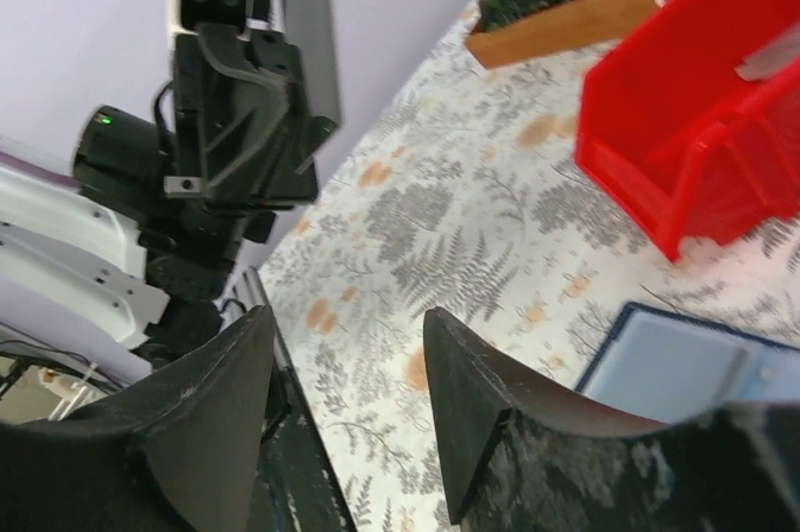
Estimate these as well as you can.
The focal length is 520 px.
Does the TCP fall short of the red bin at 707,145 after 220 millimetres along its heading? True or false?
false
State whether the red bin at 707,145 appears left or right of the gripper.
right
